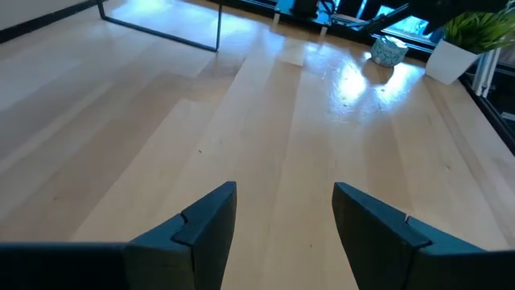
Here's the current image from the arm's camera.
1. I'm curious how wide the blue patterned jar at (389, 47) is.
About 61 mm
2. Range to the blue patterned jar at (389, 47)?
About 492 mm
